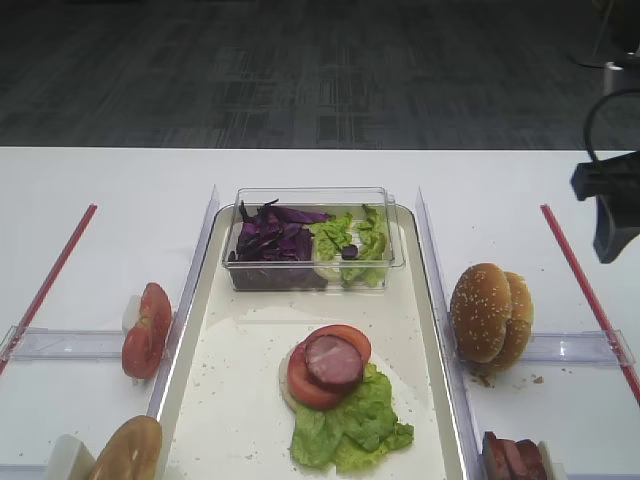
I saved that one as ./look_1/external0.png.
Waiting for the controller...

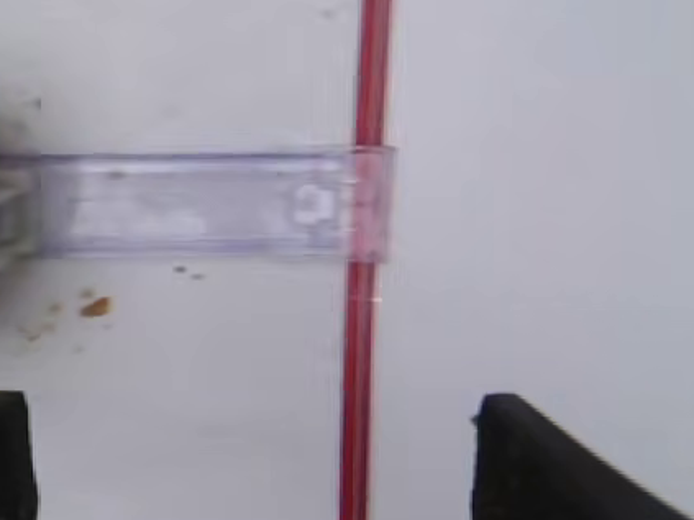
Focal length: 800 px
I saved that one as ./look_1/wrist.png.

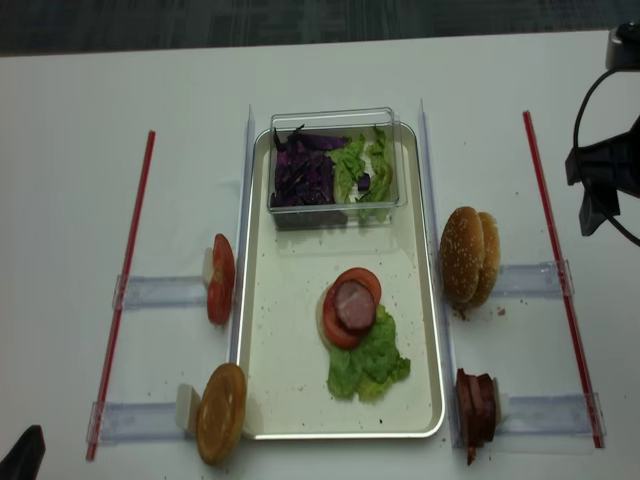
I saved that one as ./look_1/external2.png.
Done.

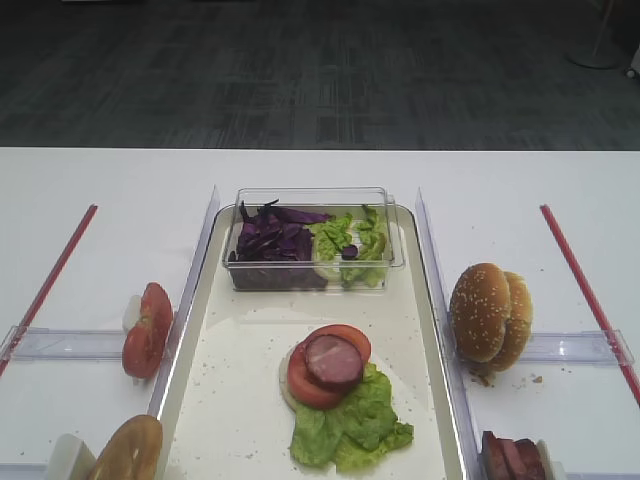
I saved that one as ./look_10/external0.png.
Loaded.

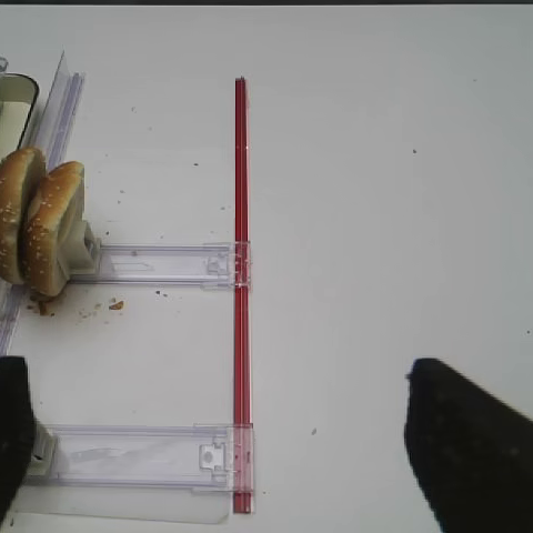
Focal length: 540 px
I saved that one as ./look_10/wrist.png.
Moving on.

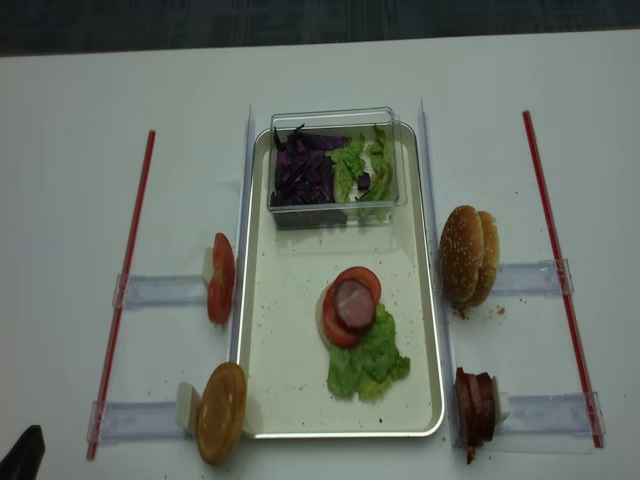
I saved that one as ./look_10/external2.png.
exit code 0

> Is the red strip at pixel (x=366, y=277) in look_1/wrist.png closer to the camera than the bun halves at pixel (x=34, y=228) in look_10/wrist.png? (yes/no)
Yes.
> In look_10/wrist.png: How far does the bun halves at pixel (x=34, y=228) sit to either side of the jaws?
Left by 11.0 centimetres.
